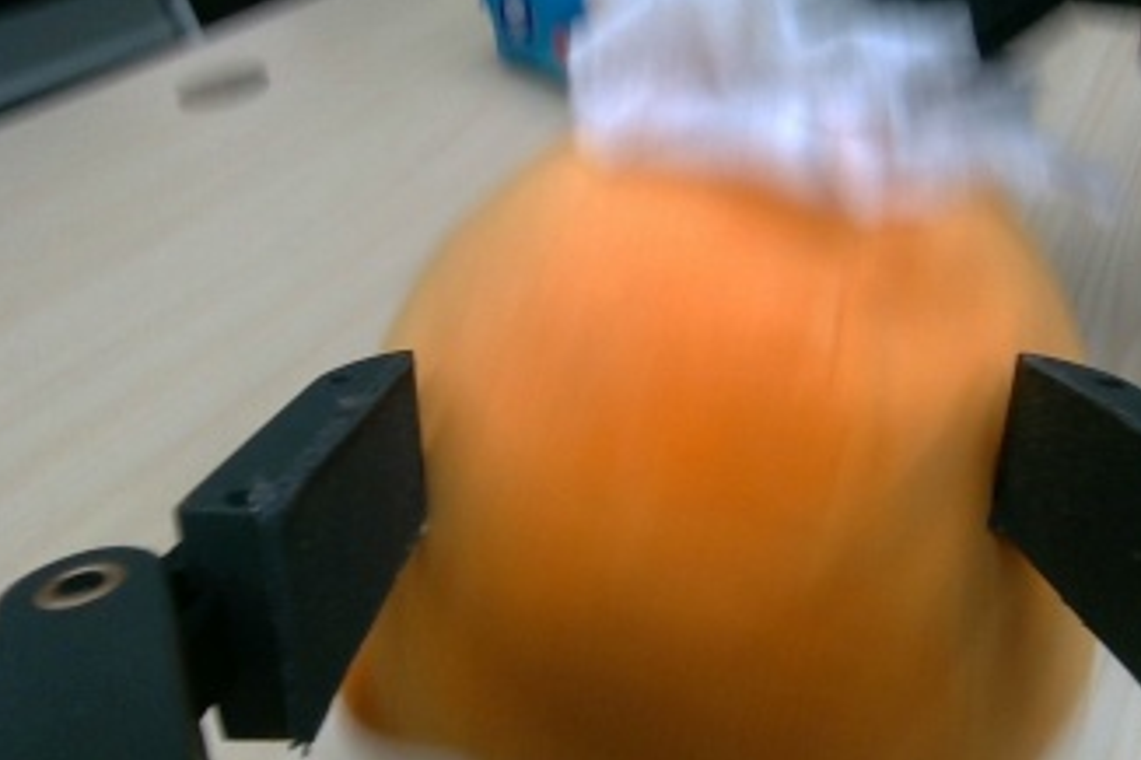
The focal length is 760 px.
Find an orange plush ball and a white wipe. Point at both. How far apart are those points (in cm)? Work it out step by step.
Orange plush ball: pixel (712, 583), depth ≈ 8.1 cm
White wipe: pixel (750, 71), depth ≈ 11.1 cm
Difference in the image plane ≈ 6.6 cm
Depth difference = 11.1 - 8.1 = 3.0 cm
Distance = √(difference in the image plane² + depth difference²) = √(6.6² + 3.0²) = 7.2 cm
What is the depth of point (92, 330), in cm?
26.2
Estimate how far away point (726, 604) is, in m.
0.081
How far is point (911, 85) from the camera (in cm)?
11.0
